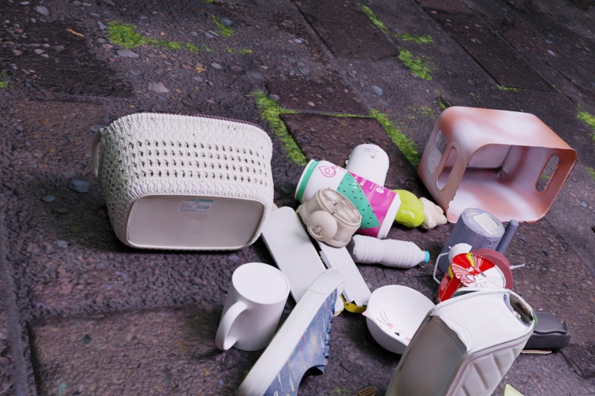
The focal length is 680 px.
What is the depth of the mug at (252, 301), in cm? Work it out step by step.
Opposite edges: (266, 264), (242, 350)
Actual size ~ 11.5 cm
Apparent size = sqrt((266 - 242)**2 + (350 - 264)**2) = 89 px
Distance from the camera = focal length * actual size / apparent size = 680 * 11.5 / 89 = 87.9 cm
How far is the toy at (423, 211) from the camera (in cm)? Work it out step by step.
Opposite edges: (393, 190), (447, 222)
Actual size ~ 11.3 cm
Apparent size = sqrt((447 - 393)**2 + (222 - 190)**2) = 63 px
Distance from the camera = focal length * actual size / apparent size = 680 * 11.3 / 63 = 122.0 cm
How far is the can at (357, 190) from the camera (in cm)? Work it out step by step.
Opposite edges: (300, 178), (394, 219)
Actual size ~ 17.3 cm
Apparent size = sqrt((394 - 300)**2 + (219 - 178)**2) = 103 px
Distance from the camera = focal length * actual size / apparent size = 680 * 17.3 / 103 = 114.2 cm
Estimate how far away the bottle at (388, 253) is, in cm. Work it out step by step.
Opposite edges: (347, 247), (429, 258)
Actual size ~ 13.6 cm
Apparent size = sqrt((429 - 347)**2 + (258 - 247)**2) = 83 px
Distance from the camera = focal length * actual size / apparent size = 680 * 13.6 / 83 = 111.4 cm
